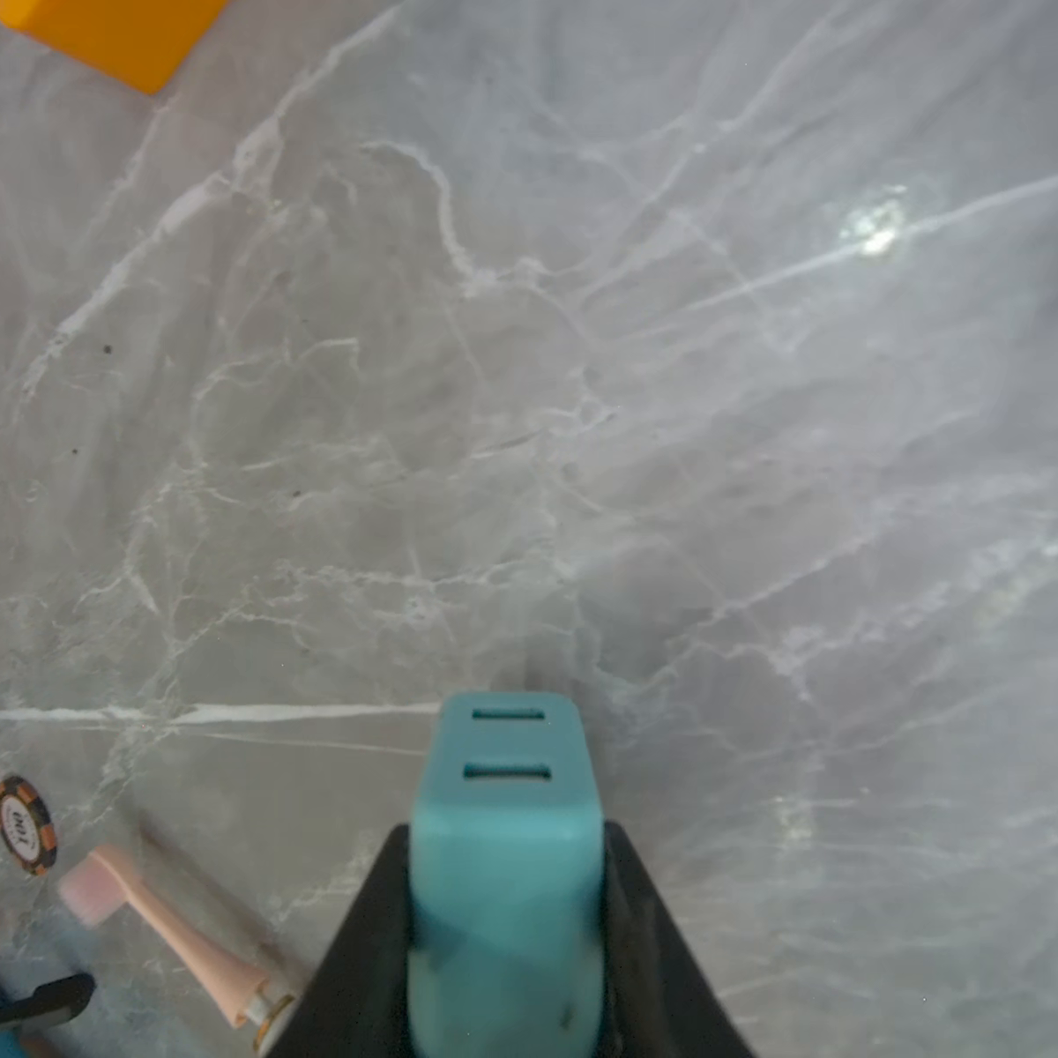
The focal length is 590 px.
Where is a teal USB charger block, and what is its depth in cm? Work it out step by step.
Location: (507, 817)
Opposite edges: (409, 875), (602, 875)
Apparent size = 602 - 409 = 193 px
Real size ≈ 2.5 cm
Distance from the camera = focal length · real size / apparent size = 590 · 2.5 / 193 = 7.6 cm
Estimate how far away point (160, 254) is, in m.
0.159
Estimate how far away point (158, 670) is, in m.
0.190
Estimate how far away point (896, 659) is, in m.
0.098
